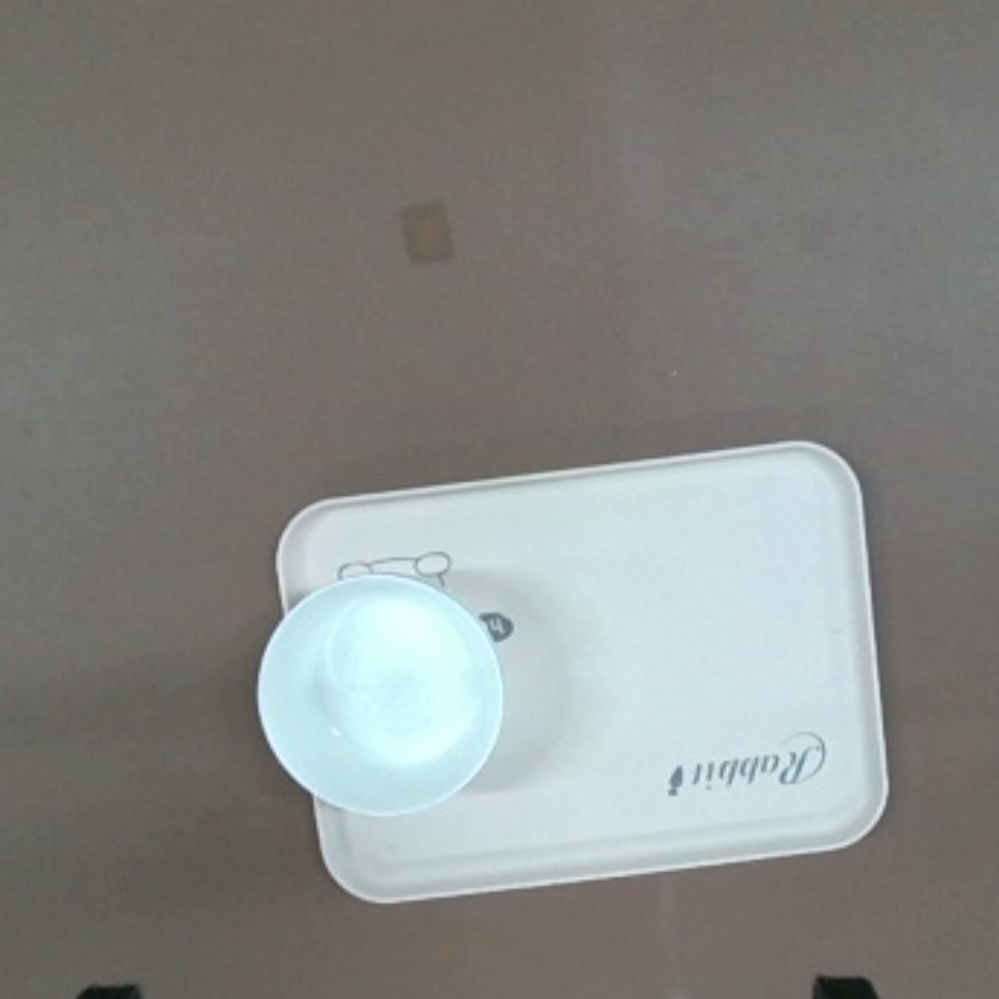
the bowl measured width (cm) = 12.0
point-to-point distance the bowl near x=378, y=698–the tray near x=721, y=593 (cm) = 18.7
